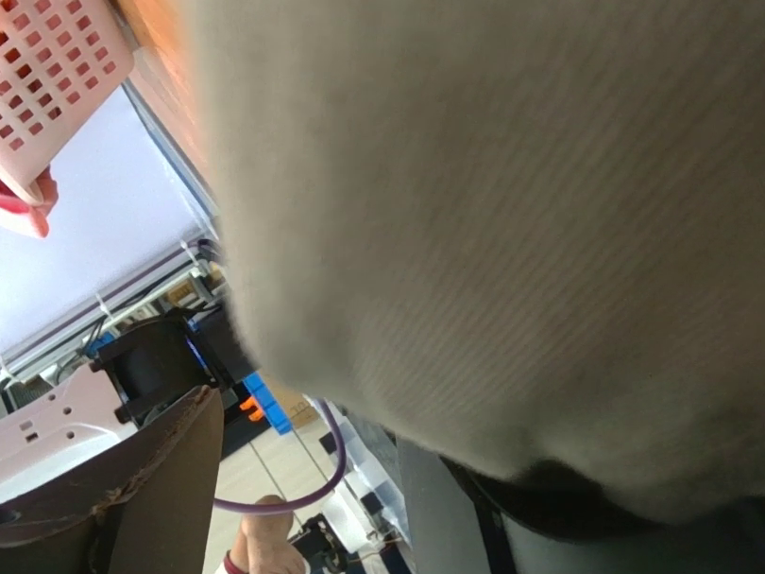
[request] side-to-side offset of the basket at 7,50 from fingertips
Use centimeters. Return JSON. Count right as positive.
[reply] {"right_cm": -15.2}
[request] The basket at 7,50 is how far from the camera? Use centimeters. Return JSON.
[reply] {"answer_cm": 30.5}
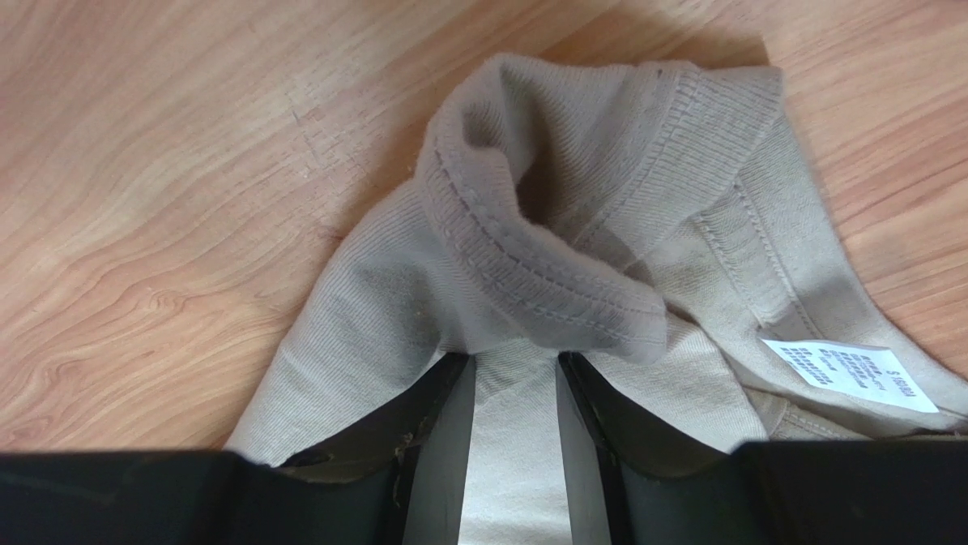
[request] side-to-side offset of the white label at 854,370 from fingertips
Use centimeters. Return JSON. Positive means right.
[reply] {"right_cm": 10.0}
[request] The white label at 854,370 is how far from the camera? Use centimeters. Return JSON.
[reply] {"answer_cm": 15.0}
